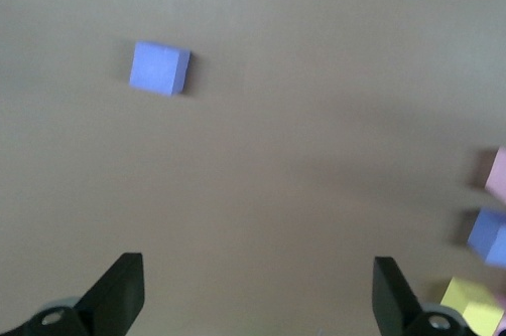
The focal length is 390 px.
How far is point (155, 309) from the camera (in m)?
0.664
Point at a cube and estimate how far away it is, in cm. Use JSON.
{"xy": [160, 64], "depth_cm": 51.2}
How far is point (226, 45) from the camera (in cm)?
56.1
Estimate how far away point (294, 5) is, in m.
0.547
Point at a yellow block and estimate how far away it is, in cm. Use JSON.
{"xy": [472, 299], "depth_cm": 59.6}
